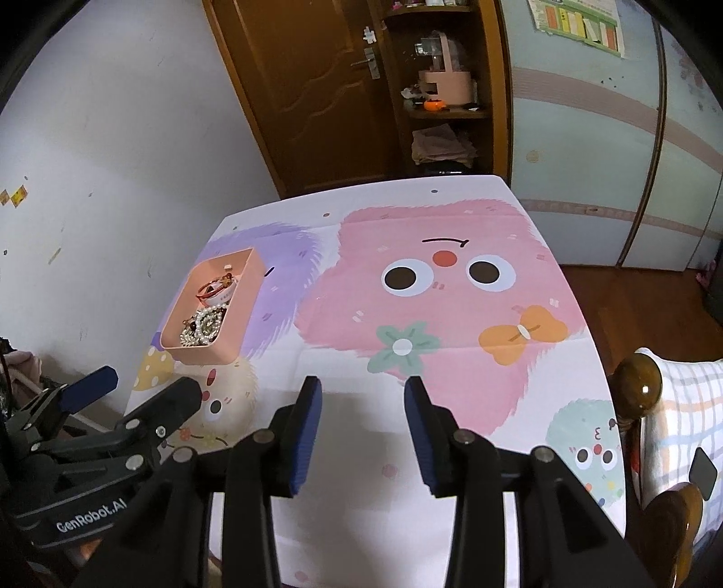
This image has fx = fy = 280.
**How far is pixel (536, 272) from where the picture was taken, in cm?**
Around 31.7 cm.

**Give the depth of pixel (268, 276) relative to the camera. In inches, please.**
Around 16.7 in.

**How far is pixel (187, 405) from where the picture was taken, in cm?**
Around 10.8 cm.

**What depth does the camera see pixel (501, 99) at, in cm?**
Around 60.0 cm.

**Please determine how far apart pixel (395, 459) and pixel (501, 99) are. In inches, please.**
Around 38.7 in.

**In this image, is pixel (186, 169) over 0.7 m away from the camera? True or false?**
True.

